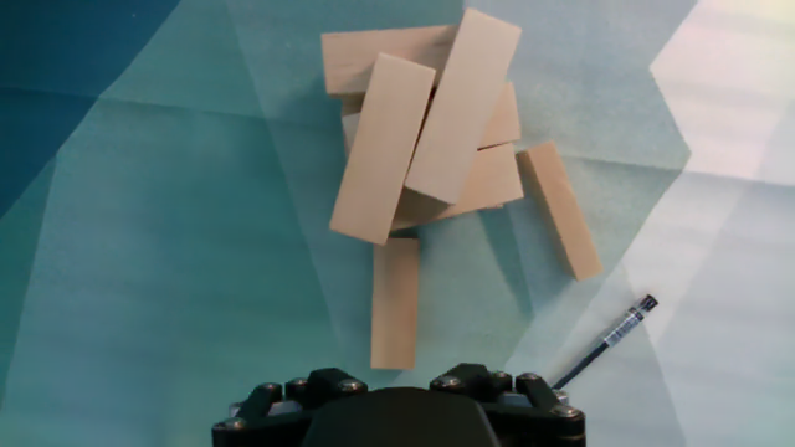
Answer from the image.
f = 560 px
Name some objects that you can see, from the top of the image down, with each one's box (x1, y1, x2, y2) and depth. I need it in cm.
- wooden block: [405, 9, 520, 204], 24.1 cm
- wooden block: [322, 25, 457, 97], 25.5 cm
- wooden block: [330, 55, 435, 245], 24.2 cm
- wooden block: [342, 82, 520, 155], 25.8 cm
- wooden block: [517, 142, 604, 281], 31.1 cm
- wooden block: [393, 143, 524, 230], 26.3 cm
- wooden block: [371, 238, 420, 369], 32.5 cm
- black pen: [553, 296, 658, 390], 34.8 cm

